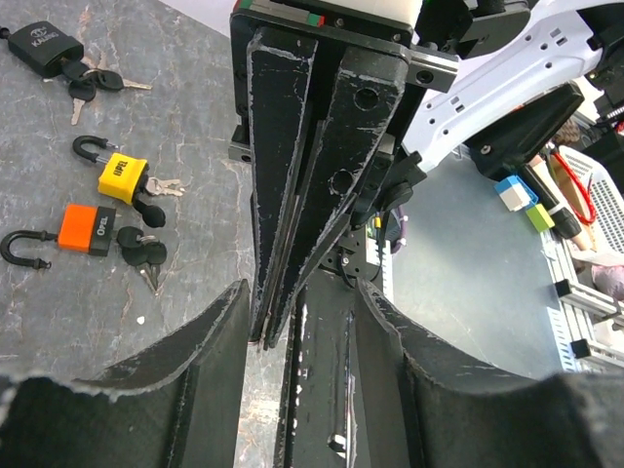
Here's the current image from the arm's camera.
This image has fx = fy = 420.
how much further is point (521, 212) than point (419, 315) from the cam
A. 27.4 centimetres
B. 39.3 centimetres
A
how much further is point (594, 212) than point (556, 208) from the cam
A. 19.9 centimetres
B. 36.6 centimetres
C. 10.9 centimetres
A
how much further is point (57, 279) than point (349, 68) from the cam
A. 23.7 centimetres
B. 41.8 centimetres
A
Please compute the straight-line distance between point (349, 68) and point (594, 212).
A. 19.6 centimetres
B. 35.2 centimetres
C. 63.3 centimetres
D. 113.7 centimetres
D
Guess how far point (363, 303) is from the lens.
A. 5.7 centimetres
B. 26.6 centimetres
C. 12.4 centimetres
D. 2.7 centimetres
C
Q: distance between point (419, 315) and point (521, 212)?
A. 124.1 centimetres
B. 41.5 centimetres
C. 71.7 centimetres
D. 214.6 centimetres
B
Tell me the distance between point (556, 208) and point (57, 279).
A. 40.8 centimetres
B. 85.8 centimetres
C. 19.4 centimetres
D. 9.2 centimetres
B
